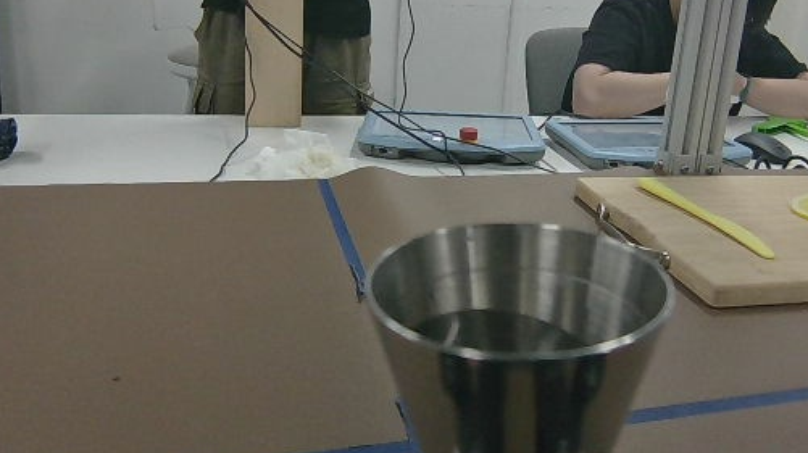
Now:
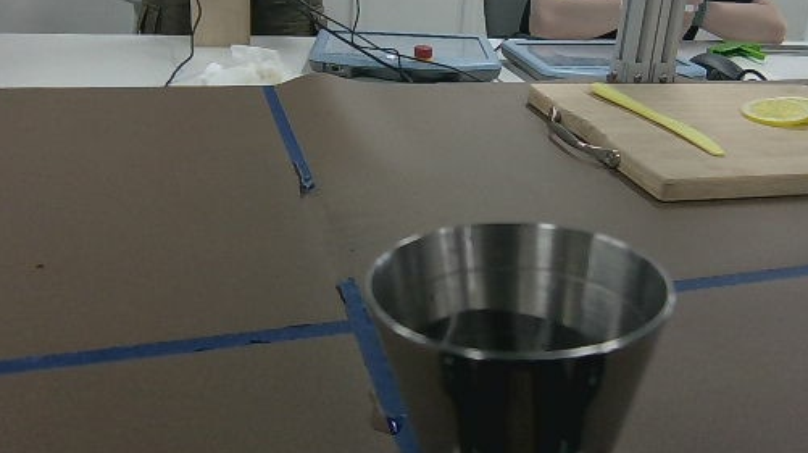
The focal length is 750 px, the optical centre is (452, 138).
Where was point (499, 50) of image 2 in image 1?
[542, 129]
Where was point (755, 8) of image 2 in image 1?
[800, 84]
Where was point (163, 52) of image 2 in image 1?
[218, 133]
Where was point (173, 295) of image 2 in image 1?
[241, 411]
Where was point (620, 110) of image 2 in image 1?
[668, 207]
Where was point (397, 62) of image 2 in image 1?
[443, 144]
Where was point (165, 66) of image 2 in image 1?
[220, 149]
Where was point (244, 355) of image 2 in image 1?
out of view
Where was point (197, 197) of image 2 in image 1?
[260, 303]
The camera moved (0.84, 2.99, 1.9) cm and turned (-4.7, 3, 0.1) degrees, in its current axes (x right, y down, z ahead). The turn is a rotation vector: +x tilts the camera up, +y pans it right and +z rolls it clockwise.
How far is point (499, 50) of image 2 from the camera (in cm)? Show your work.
Match in image 1: (542, 129)
Lens distortion: small
Corrected for the turn = (542, 129) rotated by (4.7, -3, -0.1) degrees = (503, 67)
Parallax in y = 67 − 50 = 17 px
Pixels from centre = 67 − 138 = -71 px
Depth = (focal length × move down − pixels from centre × move ahead) / parallax = (750 × 2.99 − (-71) × 1.9) / 17 = (2242.5 − (-134.9)) / 17 = 2377.4 / 17 = 139.8 cm
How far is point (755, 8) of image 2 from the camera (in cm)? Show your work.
Match in image 1: (800, 84)
Lens distortion: small
Corrected for the turn = (800, 84) rotated by (4.7, -3, -0.1) degrees = (756, 23)
Parallax in y = 23 − 8 = 15 px
Pixels from centre = 23 − 138 = -115 px
Depth = (focal length × move down − pixels from centre × move ahead) / parallax = (750 × 2.99 − (-115) × 1.9) / 15 = (2242.5 − (-218.5)) / 15 = 2461 / 15 = 164.1 cm
